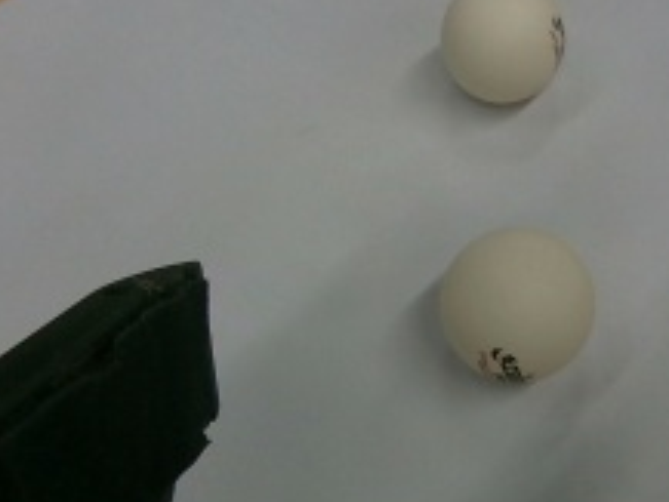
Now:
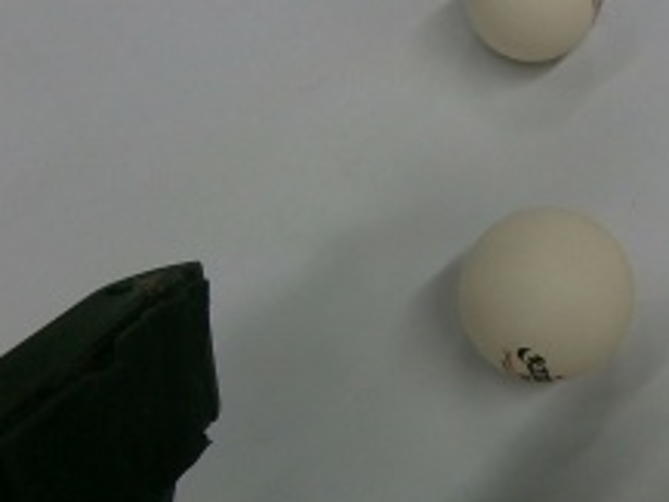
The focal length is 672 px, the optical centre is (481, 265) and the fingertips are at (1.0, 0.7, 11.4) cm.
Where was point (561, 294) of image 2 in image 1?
[529, 300]
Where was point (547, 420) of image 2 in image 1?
[526, 421]
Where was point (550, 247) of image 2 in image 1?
[518, 260]
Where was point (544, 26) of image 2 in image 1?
[512, 70]
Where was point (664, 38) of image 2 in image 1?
[622, 80]
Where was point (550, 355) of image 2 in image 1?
[521, 355]
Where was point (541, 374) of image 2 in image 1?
[513, 372]
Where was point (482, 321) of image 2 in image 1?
[460, 329]
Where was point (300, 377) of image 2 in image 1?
[296, 388]
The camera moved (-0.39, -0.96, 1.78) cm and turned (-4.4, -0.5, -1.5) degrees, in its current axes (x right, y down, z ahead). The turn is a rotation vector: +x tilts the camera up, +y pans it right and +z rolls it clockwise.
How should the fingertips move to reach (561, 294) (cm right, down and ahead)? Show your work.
Match in image 1: (529, 300)
Lens distortion: small
With the camera's turn undone = (529, 300) rotated by (4.4, 0.5, 1.5) degrees = (535, 250)
Parallax in y = 250 - 294 = -44 px
Pixels from centre = 250 - 265 = -15 px
Depth = (focal length × move down - pixels from centre × move ahead) / parallax = (672 × (-0.96) - (-15) × 1.78) / (-44) = (-645.12 - (-26.7)) / (-44) = -618.42 / (-44) = 14.1 cm
Right of the camera = (x - centre x) × depth / focal length = (561 - 481) × 14.1 / 672 = 1.7 cm
Down from the camera = (y - centre y) × depth / focal length = (294 - 265) × 14.1 / 672 = 0.6 cm
Offset = (right, down, depth) - fingertips = (1.7, 0.6, 14.1) - (1.0, 0.7, 11.4) = (0.7, -0.1, 2.7) cm
Between the fingers? no
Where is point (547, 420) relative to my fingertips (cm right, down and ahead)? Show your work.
Match in image 1: (526, 421)
Lens distortion: small
With the camera's turn undone = (526, 421) rotated by (4.4, 0.5, 1.5) degrees = (528, 369)
Parallax in y = 369 - 420 = -51 px
Pixels from centre = 369 - 265 = 104 px
Depth = (focal length × move down - pixels from centre × move ahead) / parallax = (672 × (-0.96) - 104 × 1.78) / (-51) = (-645.12 - 185.12) / (-51) = -830.24 / (-51) = 16.3 cm
Right of the camera = (x - centre x) × depth / focal length = (547 - 481) × 16.3 / 672 = 1.6 cm
Down from the camera = (y - centre y) × depth / focal length = (420 - 265) × 16.3 / 672 = 3.8 cm
Offset = (right, down, depth) - fingertips = (1.6, 3.8, 16.3) - (1.0, 0.7, 11.4) = (0.6, 3.1, 4.9) cm
Between the fingers? no
